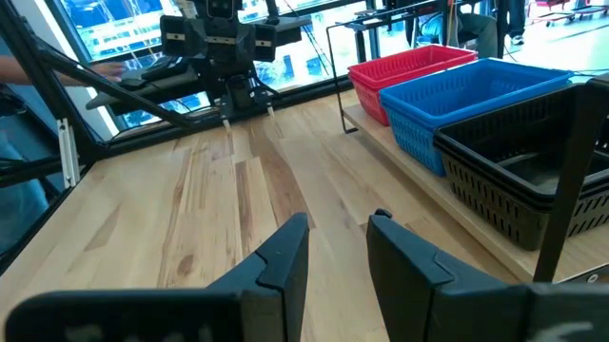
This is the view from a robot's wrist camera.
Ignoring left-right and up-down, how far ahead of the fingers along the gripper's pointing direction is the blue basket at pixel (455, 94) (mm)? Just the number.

303

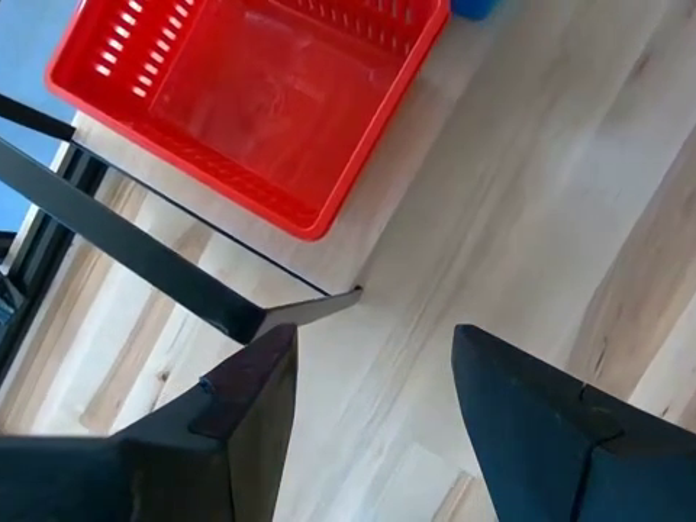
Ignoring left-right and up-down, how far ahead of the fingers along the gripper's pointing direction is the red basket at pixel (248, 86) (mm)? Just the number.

186

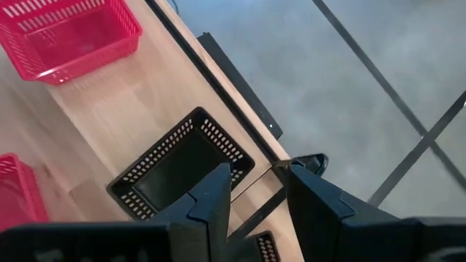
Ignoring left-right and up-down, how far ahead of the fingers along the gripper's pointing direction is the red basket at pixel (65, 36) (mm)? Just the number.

286

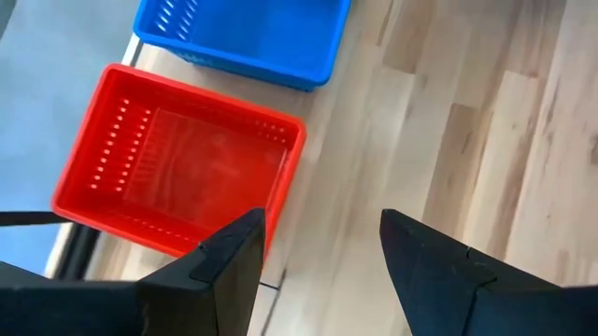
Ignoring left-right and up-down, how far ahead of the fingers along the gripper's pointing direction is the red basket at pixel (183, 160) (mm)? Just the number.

179

